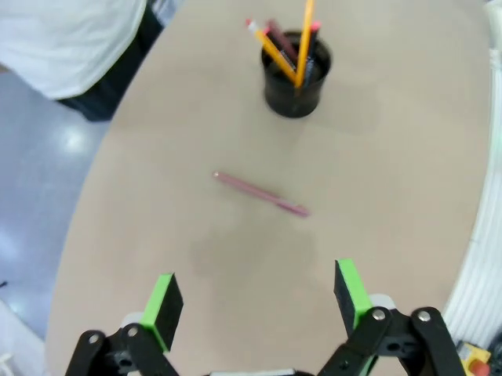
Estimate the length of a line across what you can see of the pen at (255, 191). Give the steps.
Real size ≈ 14.2 cm
Edge pixels: (213, 173), (309, 214)
Apparent size = √((309 − 213)² + (214 − 173)²) = 104 px
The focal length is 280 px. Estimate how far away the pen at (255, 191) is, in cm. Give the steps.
Depth = focal length × real size ÷ apparent size = 280 × 14.2 ÷ 104 = 38.2 cm
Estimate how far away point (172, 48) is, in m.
0.420
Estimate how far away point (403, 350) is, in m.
0.085
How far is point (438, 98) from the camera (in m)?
0.380
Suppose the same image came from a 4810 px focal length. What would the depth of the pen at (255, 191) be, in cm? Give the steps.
Depth = focal length × real size ÷ apparent size = 4810 × 14.2 ÷ 104 = 656.8 cm
